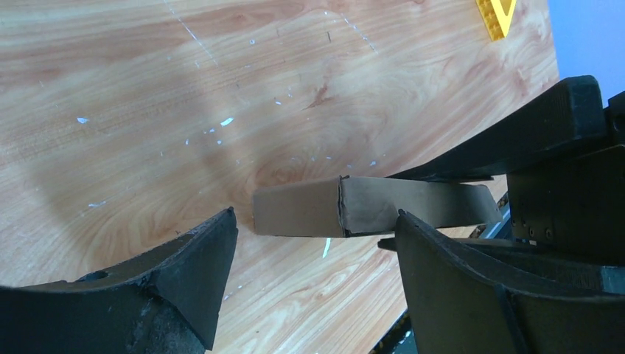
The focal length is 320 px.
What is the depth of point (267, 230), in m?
0.184
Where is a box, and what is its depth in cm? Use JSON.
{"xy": [341, 206], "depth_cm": 13.4}
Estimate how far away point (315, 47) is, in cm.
22.8
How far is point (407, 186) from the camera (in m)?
0.156
